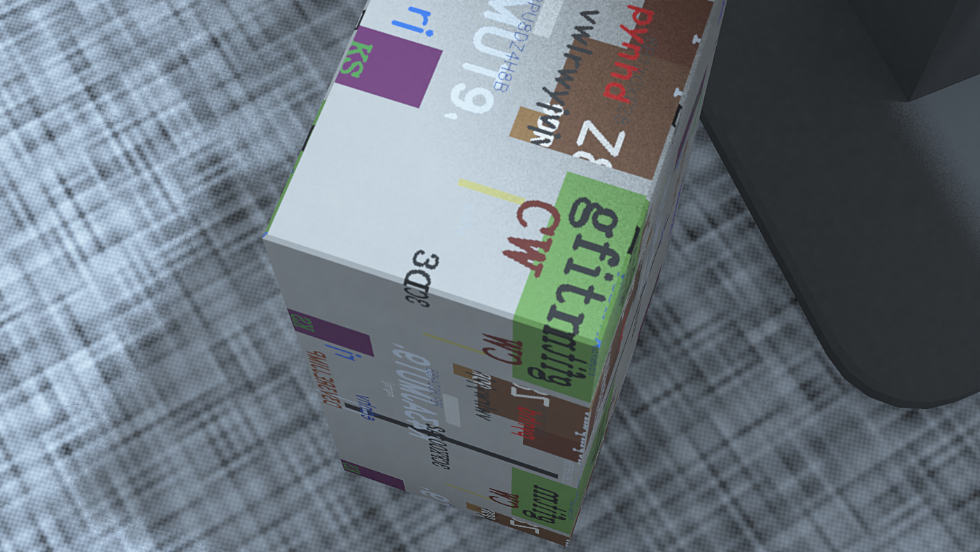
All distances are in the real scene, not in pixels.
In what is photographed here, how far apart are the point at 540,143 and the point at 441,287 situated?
3.3 centimetres

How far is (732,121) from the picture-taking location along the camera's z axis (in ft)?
1.491

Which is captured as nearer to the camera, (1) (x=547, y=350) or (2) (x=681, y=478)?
(1) (x=547, y=350)

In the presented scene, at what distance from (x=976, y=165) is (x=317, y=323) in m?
0.219

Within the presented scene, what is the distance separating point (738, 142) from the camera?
17.79 inches

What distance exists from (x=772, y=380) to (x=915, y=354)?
0.039 meters

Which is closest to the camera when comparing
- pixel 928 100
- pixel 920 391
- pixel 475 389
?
pixel 475 389

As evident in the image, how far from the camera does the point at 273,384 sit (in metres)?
0.436

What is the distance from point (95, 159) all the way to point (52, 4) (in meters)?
0.055

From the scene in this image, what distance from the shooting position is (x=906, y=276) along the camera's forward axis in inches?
17.16

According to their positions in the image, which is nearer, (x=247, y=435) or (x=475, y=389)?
(x=475, y=389)

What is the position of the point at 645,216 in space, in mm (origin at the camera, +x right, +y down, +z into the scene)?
(28, -11, 286)

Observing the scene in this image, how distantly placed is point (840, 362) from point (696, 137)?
0.080 meters

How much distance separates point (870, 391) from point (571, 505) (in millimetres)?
100

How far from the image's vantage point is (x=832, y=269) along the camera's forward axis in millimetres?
437

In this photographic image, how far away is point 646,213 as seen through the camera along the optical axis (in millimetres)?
287

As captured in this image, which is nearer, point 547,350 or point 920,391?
point 547,350

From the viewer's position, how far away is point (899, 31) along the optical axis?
0.445m

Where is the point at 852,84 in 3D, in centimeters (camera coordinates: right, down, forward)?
(10.4, -5.5, 45.9)

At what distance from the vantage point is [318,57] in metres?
0.475

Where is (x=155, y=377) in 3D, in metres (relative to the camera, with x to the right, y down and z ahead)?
(-0.092, 0.028, 0.438)

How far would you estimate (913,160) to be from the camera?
449 millimetres

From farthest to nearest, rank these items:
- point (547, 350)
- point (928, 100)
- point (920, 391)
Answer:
point (928, 100), point (920, 391), point (547, 350)
